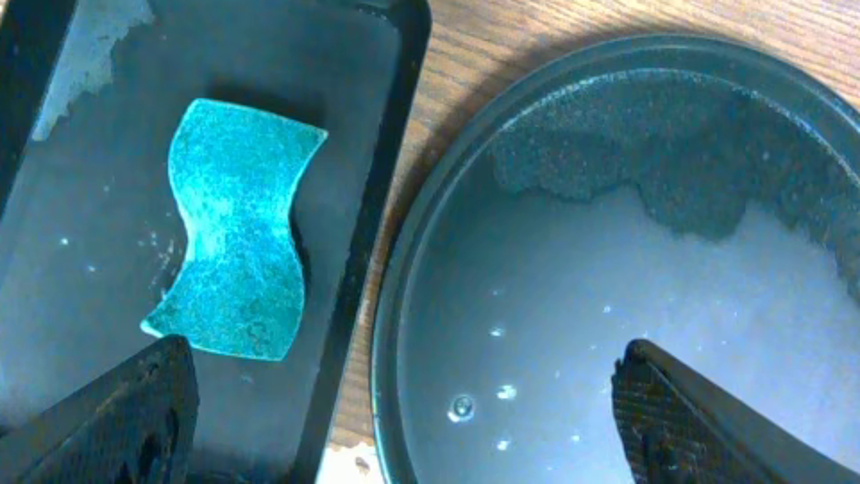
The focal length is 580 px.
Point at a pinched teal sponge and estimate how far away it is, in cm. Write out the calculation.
Position in the image: (242, 152)
Endpoints: (216, 353), (255, 109)
Apparent size = √((255 − 216)² + (353 − 109)²) = 247 px
Physical size ≈ 11.4 cm
Depth = focal length × physical size / apparent size = 580 × 11.4 / 247 = 26.8 cm
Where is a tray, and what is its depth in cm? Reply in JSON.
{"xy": [174, 9], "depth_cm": 30.7}
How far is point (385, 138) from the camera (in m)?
0.313
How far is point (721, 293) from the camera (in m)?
0.344
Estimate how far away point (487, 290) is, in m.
0.319
